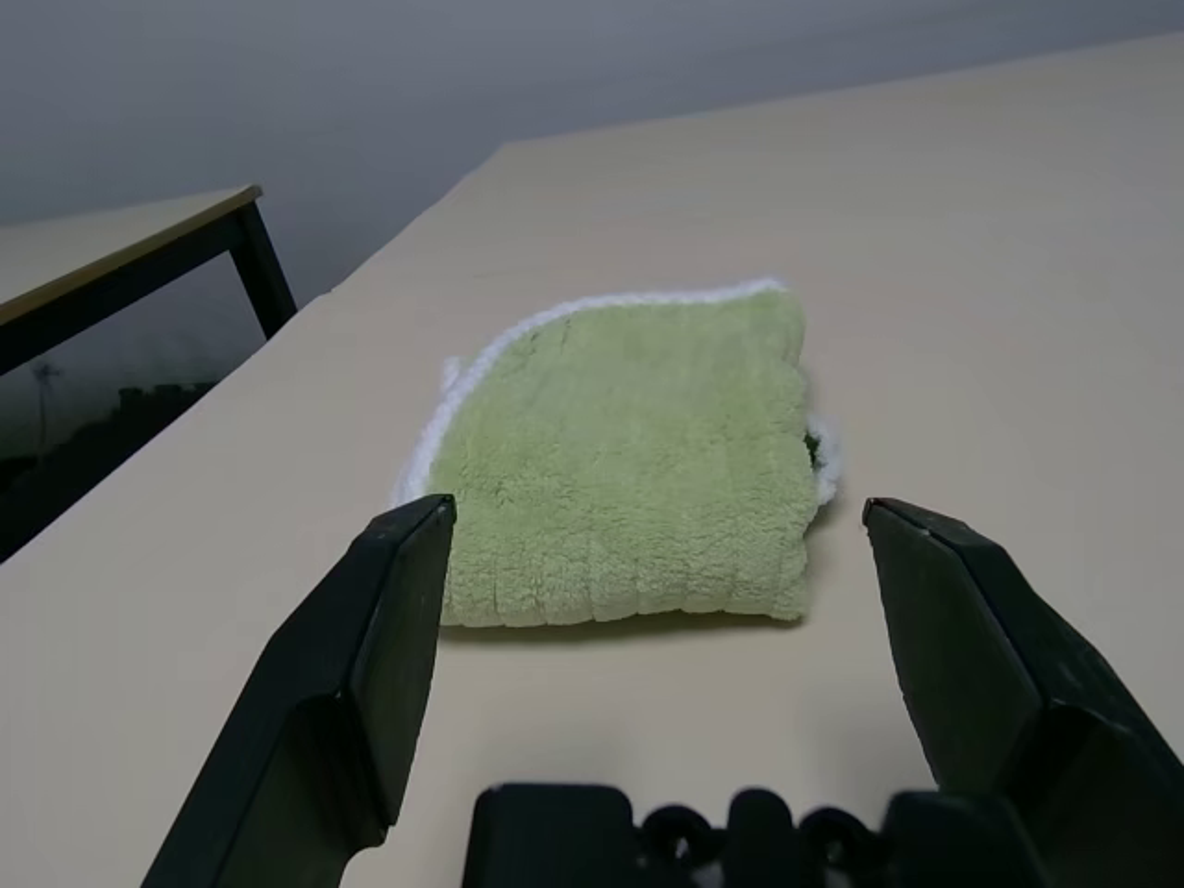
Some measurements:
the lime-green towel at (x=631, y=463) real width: 13.2 centimetres
